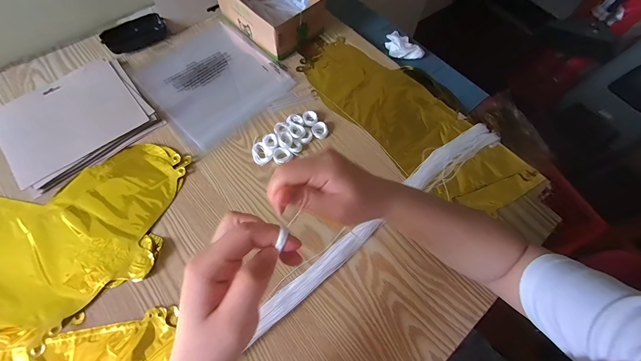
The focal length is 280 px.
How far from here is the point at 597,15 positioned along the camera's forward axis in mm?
1477

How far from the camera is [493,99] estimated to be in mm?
833

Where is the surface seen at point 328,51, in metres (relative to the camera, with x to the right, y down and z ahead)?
(0.016, -0.250, 0.550)

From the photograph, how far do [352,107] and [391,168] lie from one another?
5.05 inches

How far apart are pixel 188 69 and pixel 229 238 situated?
17.90 inches

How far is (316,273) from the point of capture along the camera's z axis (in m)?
0.367

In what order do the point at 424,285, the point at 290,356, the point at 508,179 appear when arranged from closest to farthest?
the point at 290,356 → the point at 424,285 → the point at 508,179

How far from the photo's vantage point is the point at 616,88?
5.147 ft

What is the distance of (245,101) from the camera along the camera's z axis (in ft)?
1.627

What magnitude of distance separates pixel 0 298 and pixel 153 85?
1.178ft

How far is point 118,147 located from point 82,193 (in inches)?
3.25

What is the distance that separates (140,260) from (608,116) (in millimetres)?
2456

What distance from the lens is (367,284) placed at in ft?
1.226

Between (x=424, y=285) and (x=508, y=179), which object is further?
(x=508, y=179)

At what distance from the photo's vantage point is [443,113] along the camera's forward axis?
1.615 feet

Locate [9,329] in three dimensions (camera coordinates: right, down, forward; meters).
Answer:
(-0.363, 0.174, 0.331)

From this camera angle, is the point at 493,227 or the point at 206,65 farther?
the point at 206,65

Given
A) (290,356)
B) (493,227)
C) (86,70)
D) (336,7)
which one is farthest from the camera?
(336,7)

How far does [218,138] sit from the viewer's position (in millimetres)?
461

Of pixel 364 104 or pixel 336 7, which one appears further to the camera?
pixel 336 7

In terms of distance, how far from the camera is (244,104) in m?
0.494

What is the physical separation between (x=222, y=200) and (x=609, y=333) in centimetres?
42.6

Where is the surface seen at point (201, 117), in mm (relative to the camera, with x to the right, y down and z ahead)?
(-202, -106, 480)
